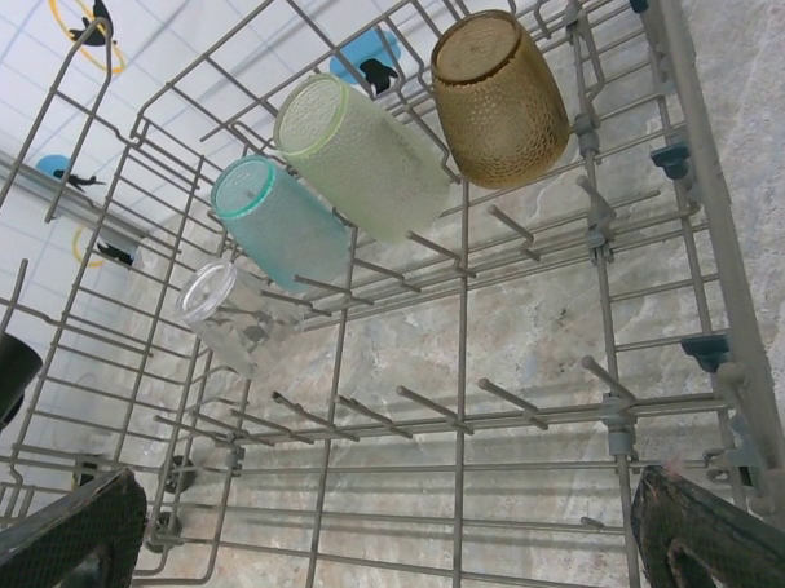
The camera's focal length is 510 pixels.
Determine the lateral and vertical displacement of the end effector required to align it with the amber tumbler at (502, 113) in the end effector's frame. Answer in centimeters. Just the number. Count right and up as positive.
[6.3, 5.0]
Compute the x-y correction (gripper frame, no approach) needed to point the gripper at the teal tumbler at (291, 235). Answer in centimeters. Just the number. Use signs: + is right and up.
[-6.8, -4.2]
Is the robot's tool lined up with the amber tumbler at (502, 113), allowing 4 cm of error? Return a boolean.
false
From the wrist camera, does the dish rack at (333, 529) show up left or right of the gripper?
left
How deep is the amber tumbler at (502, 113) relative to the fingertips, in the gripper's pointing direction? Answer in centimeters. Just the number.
22.2
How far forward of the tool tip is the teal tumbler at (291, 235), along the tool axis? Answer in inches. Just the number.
11.5
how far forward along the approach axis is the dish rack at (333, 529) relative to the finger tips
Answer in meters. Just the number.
0.191
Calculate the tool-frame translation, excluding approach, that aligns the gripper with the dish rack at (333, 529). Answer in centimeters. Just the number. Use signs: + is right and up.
[-3.6, -23.2]
